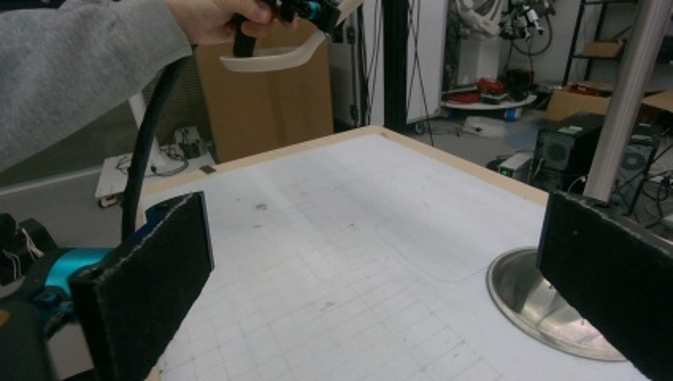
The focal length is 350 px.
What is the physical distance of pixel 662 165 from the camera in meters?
1.931

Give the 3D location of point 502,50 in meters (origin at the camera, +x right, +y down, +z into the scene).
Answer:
(1.602, -1.355, 3.281)

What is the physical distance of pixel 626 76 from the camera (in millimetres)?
242

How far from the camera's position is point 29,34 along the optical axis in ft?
0.999

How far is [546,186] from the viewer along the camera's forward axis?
1.651 meters

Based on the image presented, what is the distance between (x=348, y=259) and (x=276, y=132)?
69.97 inches

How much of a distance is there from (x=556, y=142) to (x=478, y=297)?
1.534 meters

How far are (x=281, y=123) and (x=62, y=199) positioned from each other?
1497 millimetres

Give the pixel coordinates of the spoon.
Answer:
[273,54]

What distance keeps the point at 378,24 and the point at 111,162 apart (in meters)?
1.935

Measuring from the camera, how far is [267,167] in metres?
0.686

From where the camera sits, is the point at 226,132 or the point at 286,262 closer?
the point at 286,262

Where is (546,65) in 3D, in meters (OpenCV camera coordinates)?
(1.929, -1.145, 3.117)

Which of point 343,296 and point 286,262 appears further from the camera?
point 286,262

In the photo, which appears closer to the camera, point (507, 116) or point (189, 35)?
point (189, 35)

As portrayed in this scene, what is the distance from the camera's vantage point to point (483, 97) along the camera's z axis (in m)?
2.960

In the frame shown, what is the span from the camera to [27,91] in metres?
0.303

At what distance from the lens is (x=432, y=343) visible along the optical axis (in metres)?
0.300
